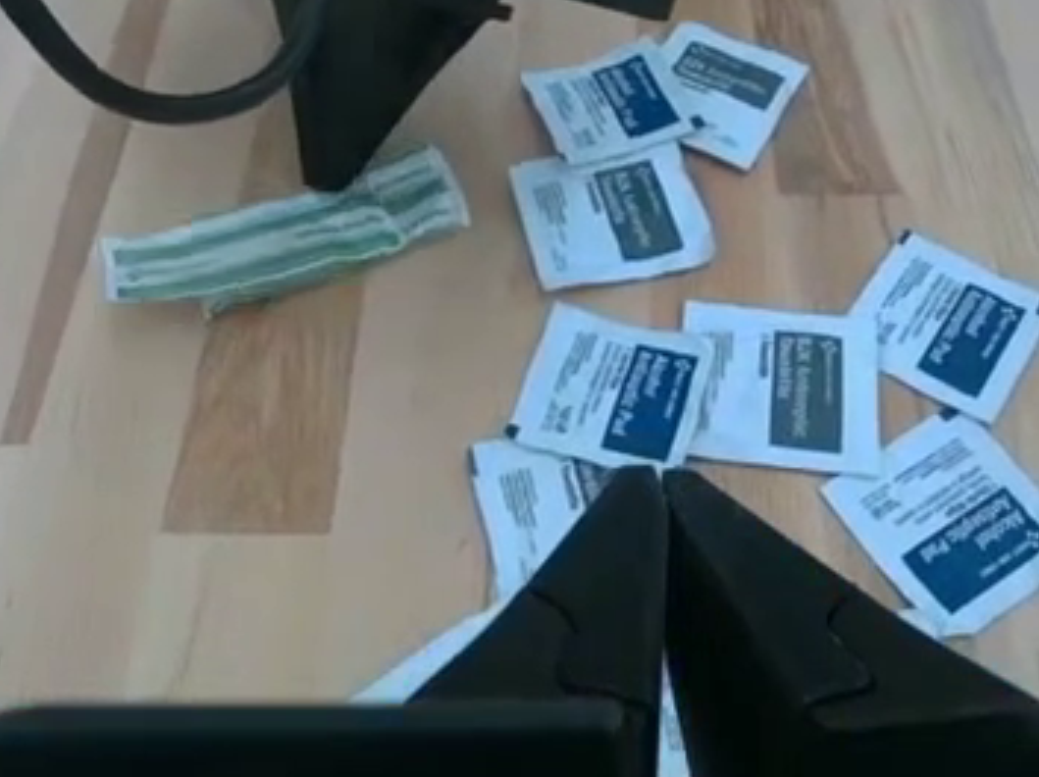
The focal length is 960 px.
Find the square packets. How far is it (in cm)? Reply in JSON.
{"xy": [760, 384], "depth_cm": 27.5}
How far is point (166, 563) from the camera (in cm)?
25.0
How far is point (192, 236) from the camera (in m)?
0.30
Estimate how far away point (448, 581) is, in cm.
24.7
